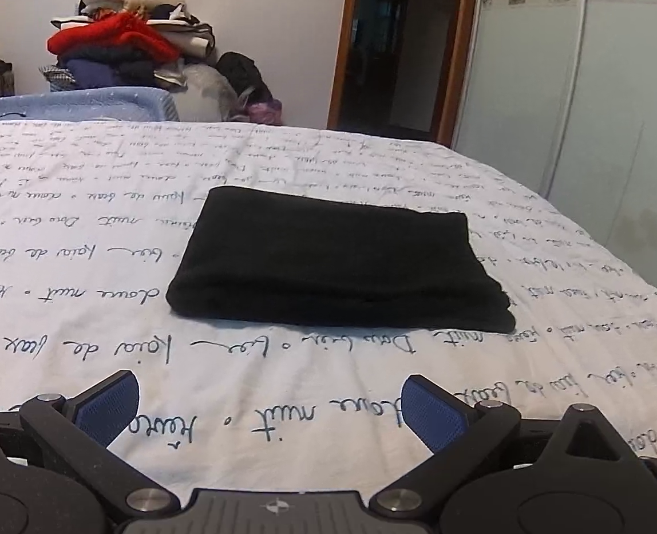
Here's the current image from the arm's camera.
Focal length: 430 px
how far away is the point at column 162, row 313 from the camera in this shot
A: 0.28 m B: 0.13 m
A
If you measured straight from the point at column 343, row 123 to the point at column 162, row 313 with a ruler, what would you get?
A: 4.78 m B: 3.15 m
B
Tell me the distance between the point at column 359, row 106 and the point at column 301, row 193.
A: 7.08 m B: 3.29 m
B
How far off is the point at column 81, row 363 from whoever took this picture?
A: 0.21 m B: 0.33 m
A
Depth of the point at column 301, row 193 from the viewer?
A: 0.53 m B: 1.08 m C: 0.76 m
A
